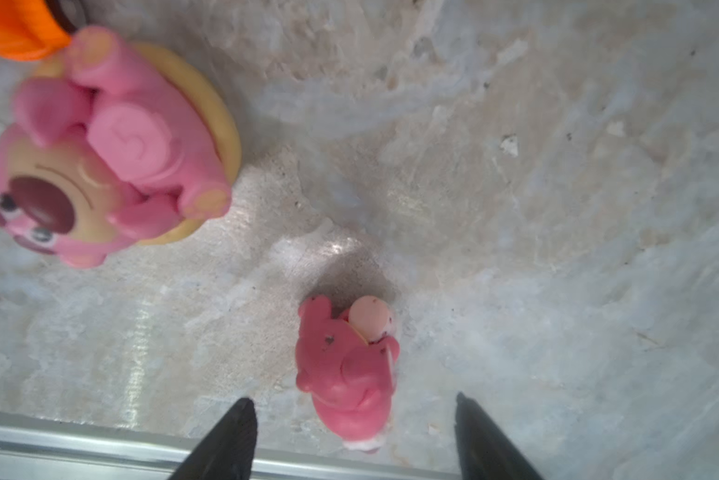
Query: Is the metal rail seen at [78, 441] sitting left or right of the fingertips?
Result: Left, judging by the image.
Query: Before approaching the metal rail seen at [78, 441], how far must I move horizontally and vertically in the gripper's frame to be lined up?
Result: Move 137 mm left and 68 mm down.
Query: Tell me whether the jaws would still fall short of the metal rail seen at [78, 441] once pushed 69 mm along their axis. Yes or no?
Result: No.
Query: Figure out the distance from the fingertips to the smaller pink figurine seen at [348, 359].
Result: I estimate 17 mm.
